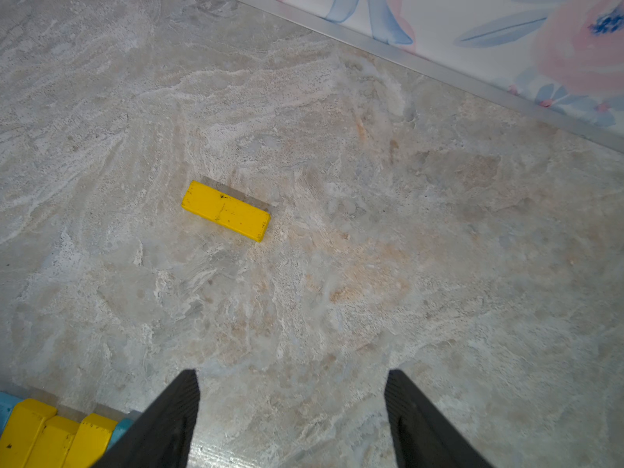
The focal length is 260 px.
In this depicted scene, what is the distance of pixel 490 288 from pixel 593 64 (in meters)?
0.269

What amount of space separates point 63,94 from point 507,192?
537mm

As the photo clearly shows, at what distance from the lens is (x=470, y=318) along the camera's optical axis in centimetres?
30.0

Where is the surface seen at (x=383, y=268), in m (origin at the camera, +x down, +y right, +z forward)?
(0.036, 0.079, 0.298)

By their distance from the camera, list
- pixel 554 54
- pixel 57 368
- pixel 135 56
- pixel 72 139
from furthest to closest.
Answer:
pixel 554 54
pixel 135 56
pixel 72 139
pixel 57 368

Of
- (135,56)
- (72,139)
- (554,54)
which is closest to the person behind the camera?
(72,139)

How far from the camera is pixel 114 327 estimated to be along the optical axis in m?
0.251

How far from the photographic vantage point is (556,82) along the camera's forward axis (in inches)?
13.91

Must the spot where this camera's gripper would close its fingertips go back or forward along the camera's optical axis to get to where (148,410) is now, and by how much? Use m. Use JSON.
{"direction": "back", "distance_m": 0.024}

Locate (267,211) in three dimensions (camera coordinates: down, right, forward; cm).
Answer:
(-2.2, -4.9, 27.6)

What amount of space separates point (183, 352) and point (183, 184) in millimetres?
166

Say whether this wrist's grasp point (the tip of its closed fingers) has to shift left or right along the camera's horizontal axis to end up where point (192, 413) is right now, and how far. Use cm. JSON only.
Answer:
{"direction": "left", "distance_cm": 3.5}

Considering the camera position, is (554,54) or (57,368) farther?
(554,54)

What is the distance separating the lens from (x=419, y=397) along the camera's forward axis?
0.078 metres

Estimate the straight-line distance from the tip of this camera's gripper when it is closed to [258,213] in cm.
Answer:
20.0

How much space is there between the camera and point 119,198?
27.3 cm

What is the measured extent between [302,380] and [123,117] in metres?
0.336

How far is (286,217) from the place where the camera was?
29.4 cm

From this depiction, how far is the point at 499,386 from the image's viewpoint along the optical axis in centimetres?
29.2

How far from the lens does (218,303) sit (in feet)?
0.880

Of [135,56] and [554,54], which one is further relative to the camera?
[554,54]

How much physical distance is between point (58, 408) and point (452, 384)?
0.392 metres

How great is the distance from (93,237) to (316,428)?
294 mm

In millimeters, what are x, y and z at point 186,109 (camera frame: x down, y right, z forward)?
(-137, -149, 301)

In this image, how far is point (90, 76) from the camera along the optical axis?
29.3 centimetres

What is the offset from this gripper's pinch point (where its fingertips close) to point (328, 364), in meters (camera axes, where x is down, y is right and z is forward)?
(0.075, 0.021, 0.178)
